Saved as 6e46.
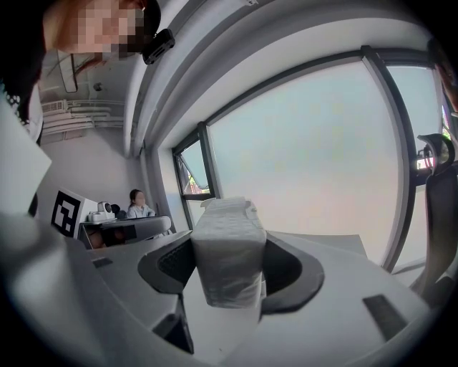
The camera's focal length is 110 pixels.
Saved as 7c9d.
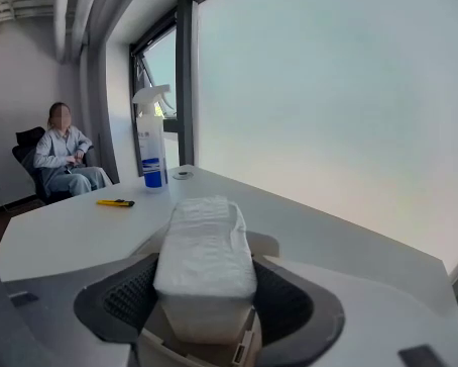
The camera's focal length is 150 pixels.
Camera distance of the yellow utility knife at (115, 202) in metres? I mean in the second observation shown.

It's about 0.28 m away.

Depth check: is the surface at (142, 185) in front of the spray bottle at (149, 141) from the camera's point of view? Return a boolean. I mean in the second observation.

False

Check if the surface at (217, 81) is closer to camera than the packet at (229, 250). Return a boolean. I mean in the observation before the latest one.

False

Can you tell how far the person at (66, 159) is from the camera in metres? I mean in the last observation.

That's 0.80 m.

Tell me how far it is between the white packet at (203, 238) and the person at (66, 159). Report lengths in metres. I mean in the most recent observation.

Roughly 1.45 m in a straight line.

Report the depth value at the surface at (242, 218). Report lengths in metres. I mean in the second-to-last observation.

The surface at (242, 218) sits about 0.09 m away.

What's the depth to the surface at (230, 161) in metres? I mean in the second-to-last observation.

The depth is 1.06 m.

